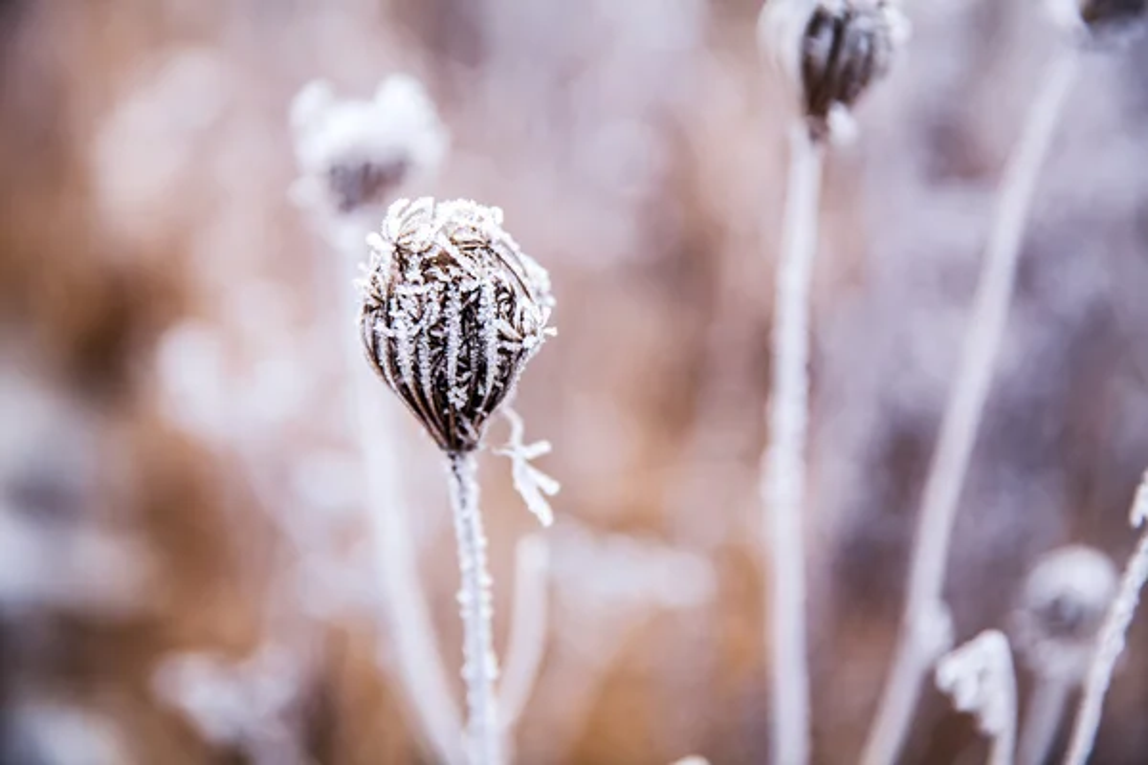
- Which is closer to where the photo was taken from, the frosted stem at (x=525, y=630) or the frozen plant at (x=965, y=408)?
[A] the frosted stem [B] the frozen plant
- B
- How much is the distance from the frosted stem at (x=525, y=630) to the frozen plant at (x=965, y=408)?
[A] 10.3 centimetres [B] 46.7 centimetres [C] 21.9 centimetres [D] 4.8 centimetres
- A
